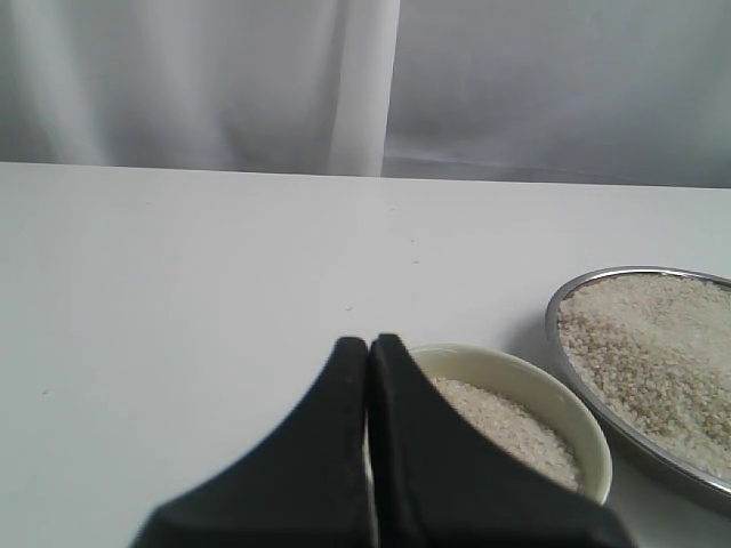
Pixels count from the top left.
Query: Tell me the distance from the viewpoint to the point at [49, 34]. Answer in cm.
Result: Around 59.9 cm.
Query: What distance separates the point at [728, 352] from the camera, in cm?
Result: Around 37.7 cm.
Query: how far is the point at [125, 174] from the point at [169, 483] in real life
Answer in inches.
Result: Around 16.3 in.
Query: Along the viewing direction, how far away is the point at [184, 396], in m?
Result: Around 0.358 m.
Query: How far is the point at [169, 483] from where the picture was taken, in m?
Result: Around 0.307 m.
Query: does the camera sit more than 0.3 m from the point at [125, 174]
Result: Yep.
